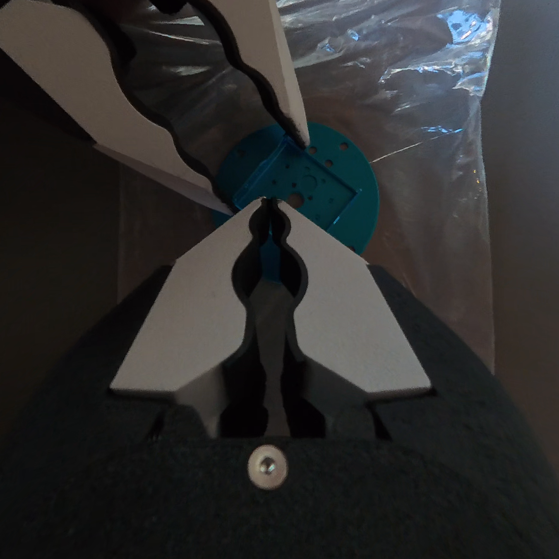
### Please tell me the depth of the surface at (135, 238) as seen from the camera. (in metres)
I'd estimate 0.165 metres.

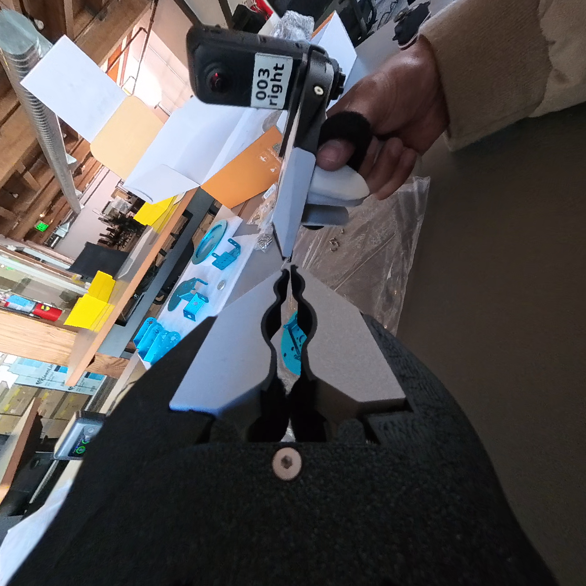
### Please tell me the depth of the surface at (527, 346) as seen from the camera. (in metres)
I'd estimate 0.138 metres.

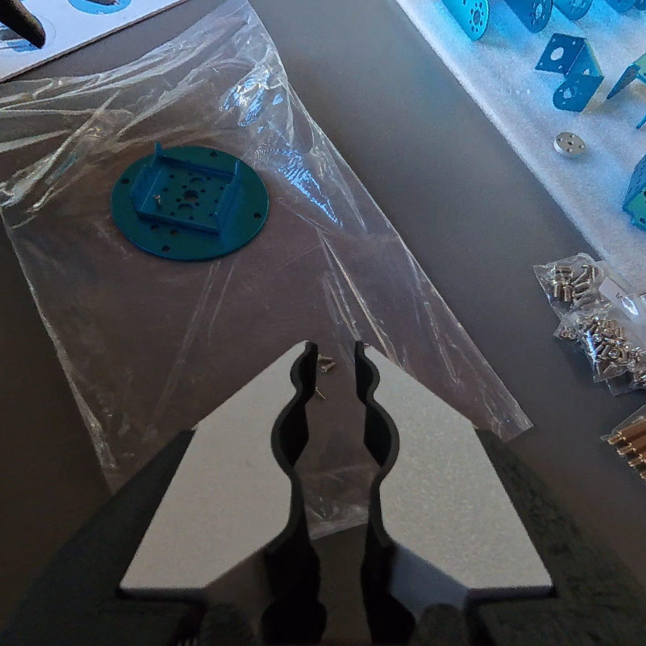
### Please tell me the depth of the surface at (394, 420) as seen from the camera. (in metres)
I'd estimate 0.094 metres.

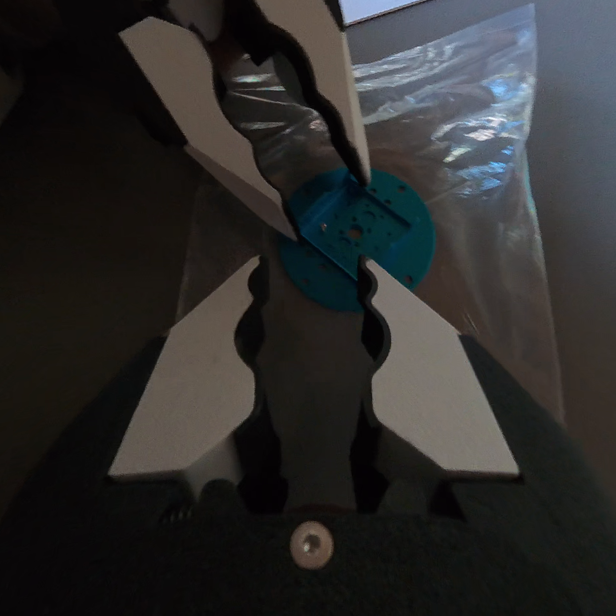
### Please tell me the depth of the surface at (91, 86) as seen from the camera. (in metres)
I'd estimate 0.225 metres.

